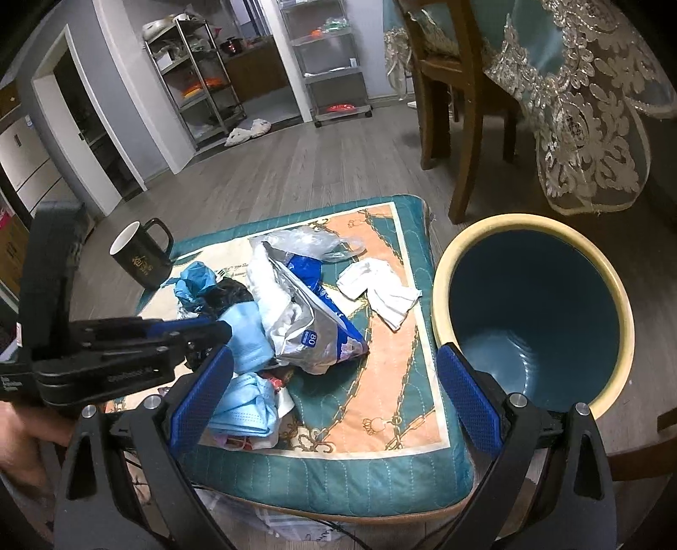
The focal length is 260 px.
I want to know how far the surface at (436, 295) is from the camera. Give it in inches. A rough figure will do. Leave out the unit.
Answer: 9
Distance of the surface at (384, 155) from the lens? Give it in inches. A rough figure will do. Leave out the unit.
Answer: 37
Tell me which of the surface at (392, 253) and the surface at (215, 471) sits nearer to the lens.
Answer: surface at (215, 471)
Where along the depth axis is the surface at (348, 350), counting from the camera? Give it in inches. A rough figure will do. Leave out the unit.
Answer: 9
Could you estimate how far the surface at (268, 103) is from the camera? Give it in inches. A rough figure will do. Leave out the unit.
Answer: 90
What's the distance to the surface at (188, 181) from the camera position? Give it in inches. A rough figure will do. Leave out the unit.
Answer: 56
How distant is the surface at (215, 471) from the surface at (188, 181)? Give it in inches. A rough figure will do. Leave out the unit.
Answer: 67
